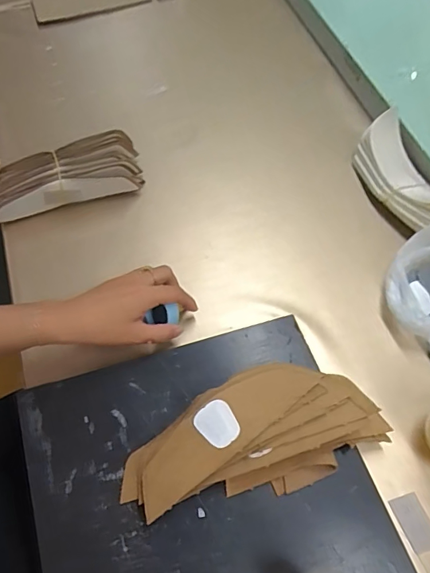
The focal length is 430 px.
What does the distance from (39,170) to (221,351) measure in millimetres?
316

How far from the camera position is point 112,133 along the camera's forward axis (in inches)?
22.01

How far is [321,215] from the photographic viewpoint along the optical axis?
0.60 m

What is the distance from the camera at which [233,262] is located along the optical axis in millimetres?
534

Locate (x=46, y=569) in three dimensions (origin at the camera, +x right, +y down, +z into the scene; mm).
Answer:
(-143, 243, 327)

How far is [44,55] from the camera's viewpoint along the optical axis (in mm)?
727

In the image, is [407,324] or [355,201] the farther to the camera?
[355,201]

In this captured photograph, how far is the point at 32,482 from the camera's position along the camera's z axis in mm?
365

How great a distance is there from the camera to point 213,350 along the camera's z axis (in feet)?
1.48

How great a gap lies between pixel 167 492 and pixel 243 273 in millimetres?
268

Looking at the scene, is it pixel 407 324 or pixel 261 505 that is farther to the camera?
pixel 407 324

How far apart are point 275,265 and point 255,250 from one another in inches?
1.20

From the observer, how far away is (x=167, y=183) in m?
0.60

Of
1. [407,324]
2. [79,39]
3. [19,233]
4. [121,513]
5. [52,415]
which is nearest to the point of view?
[121,513]

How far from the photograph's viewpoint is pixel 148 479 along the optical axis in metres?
0.36

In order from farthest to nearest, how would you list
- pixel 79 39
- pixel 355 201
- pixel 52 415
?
pixel 79 39 > pixel 355 201 > pixel 52 415

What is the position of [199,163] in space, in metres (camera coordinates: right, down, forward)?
(-0.025, -0.166, 0.621)

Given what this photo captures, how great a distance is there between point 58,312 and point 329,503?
30.2 centimetres

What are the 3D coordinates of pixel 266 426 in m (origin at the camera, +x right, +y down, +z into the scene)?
(0.043, 0.121, 0.367)

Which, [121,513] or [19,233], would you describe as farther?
[19,233]

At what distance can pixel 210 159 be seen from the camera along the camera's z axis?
626mm

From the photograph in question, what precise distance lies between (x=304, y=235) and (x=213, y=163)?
0.16 m

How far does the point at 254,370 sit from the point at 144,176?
321 millimetres
